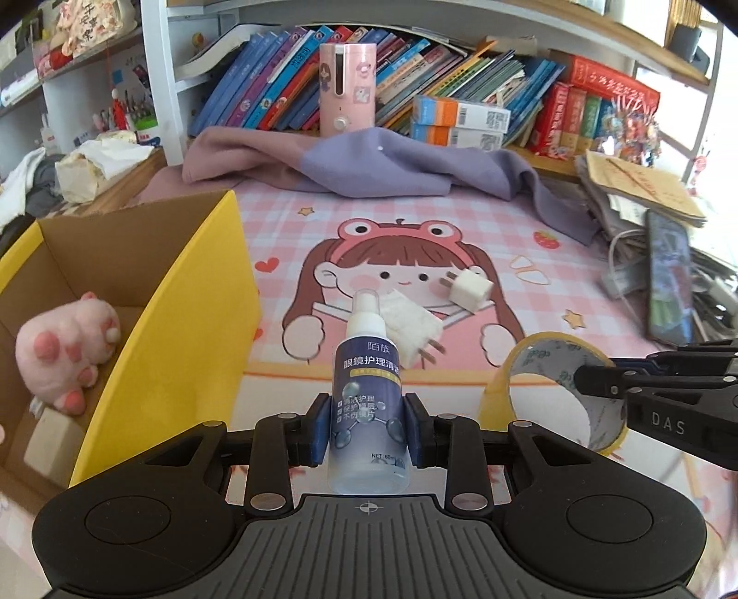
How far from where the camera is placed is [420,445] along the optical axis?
0.098 metres

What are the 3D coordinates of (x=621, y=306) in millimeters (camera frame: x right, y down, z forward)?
(279, -13, 310)

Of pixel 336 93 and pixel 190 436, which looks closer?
pixel 190 436

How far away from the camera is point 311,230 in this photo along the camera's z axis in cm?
37.6

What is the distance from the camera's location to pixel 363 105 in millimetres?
426

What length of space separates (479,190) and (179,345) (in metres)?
0.452

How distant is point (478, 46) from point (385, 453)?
607 millimetres

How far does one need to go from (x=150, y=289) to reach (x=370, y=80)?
1.292 ft

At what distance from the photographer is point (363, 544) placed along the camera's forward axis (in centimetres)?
5.0

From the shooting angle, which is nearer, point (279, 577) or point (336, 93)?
point (279, 577)

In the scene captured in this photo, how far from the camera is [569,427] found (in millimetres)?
218

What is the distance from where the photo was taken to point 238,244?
0.724 ft

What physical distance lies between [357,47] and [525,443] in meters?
0.486

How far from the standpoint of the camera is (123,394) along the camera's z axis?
0.106 meters

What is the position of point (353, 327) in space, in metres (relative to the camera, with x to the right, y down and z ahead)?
(-0.008, 0.005, 0.166)

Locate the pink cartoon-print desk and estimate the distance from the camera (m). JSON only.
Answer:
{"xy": [530, 221], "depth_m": 0.416}

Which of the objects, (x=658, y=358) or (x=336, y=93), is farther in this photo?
(x=336, y=93)

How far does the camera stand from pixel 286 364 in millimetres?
253
